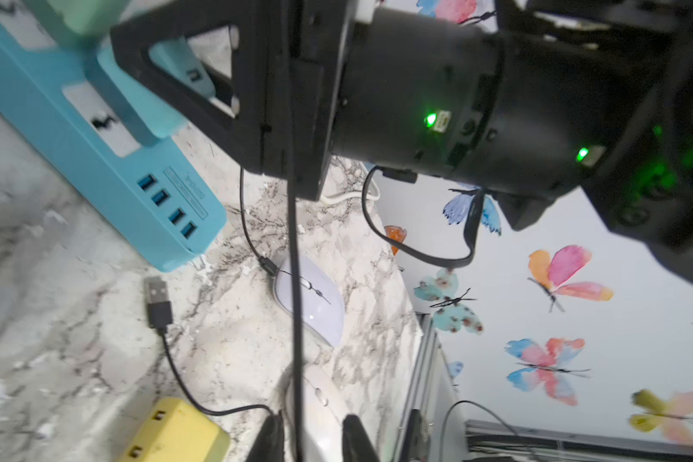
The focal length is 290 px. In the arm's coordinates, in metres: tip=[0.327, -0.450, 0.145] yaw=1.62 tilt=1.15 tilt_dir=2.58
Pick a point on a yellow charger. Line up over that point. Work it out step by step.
Yellow charger: at (172, 449)
Spot straight below the gripper: (135, 408)
Offset right in the picture ≈ 0.012 m
Offset up in the picture ≈ -0.018 m
Picture right, in the arm's axes = (cos(yaw), sin(yaw)) = (cos(1.62), sin(1.62)) = (-0.049, 0.999)
Picture up, in the arm's axes = (-sin(yaw), cos(yaw)) = (-0.999, -0.049)
Move = offset right * picture right + offset up * picture up = 0.012 * (-0.049, 0.999) + (-0.018) * (-0.999, -0.049) = (0.017, 0.013) m
New position = tip + move = (0.327, -0.450) + (0.017, 0.013) = (0.344, -0.437) m
Distance to move = sqrt(0.017^2 + 0.013^2) = 0.021 m
Lined up already (within 0.02 m)? 0.021 >= 0.02, so no
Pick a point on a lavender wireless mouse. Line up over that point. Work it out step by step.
Lavender wireless mouse: at (311, 302)
Spot straight below the gripper: (135, 408)
Offset right in the picture ≈ 0.131 m
Offset up in the picture ≈ 0.079 m
Picture right, in the arm's axes = (cos(yaw), sin(yaw)) = (cos(1.62), sin(1.62)) = (-0.049, 0.999)
Picture up, in the arm's axes = (-sin(yaw), cos(yaw)) = (-0.999, -0.049)
Move = offset right * picture right + offset up * picture up = 0.131 * (-0.049, 0.999) + 0.079 * (-0.999, -0.049) = (-0.085, 0.127) m
New position = tip + move = (0.327, -0.450) + (-0.085, 0.127) = (0.242, -0.323) m
Distance to move = sqrt((-0.085)^2 + 0.127^2) = 0.153 m
Lined up already (within 0.02 m)? 0.153 >= 0.02, so no
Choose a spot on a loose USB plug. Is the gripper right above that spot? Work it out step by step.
Loose USB plug: at (157, 298)
Spot straight below the gripper: (135, 408)
Offset right in the picture ≈ 0.000 m
Offset up in the picture ≈ 0.060 m
Picture right, in the arm's axes = (cos(yaw), sin(yaw)) = (cos(1.62), sin(1.62)) = (-0.049, 0.999)
Picture up, in the arm's axes = (-sin(yaw), cos(yaw)) = (-0.999, -0.049)
Move = offset right * picture right + offset up * picture up = 0.000 * (-0.049, 0.999) + 0.060 * (-0.999, -0.049) = (-0.060, -0.003) m
New position = tip + move = (0.327, -0.450) + (-0.060, -0.003) = (0.267, -0.453) m
Distance to move = sqrt((-0.060)^2 + (-0.003)^2) = 0.060 m
Lined up (within 0.02 m)? 0.060 >= 0.02, so no
